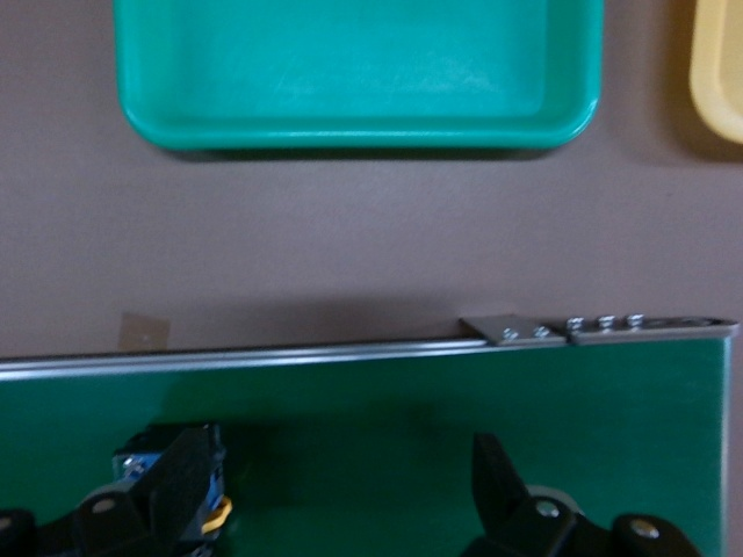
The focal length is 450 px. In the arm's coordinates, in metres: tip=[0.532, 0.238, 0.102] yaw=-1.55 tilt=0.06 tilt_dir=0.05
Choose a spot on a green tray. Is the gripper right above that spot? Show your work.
Green tray: at (223, 74)
Going straight down, the gripper lands at: (349, 409)
Offset right in the image ~ -0.072 m
Offset up in the image ~ 0.173 m
Image right, in the arm's axes = (cos(yaw), sin(yaw)) = (cos(-1.55), sin(-1.55)) = (0.021, -1.000)
Image up, in the arm's axes = (-sin(yaw), cos(yaw)) = (1.000, 0.021)
Move = offset right * image right + offset up * image up = -0.072 * (0.021, -1.000) + 0.173 * (1.000, 0.021) = (0.171, 0.076) m
Target = tip + move = (0.532, 0.238) + (0.171, 0.076) = (0.703, 0.314) m
Distance to move = sqrt(0.171**2 + 0.076**2) = 0.187 m
Lined up (within 0.02 m)? 0.187 >= 0.02, so no
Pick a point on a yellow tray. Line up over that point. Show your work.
Yellow tray: at (718, 26)
Going straight down, the gripper lands at: (349, 409)
Offset right in the image ~ 0.189 m
Offset up in the image ~ 0.183 m
Image right, in the arm's axes = (cos(yaw), sin(yaw)) = (cos(-1.55), sin(-1.55)) = (0.021, -1.000)
Image up, in the arm's axes = (-sin(yaw), cos(yaw)) = (1.000, 0.021)
Move = offset right * image right + offset up * image up = 0.189 * (0.021, -1.000) + 0.183 * (1.000, 0.021) = (0.187, -0.185) m
Target = tip + move = (0.532, 0.238) + (0.187, -0.185) = (0.719, 0.053) m
Distance to move = sqrt(0.187**2 + (-0.185)**2) = 0.263 m
Already lined up (within 0.02 m)? 0.263 >= 0.02, so no
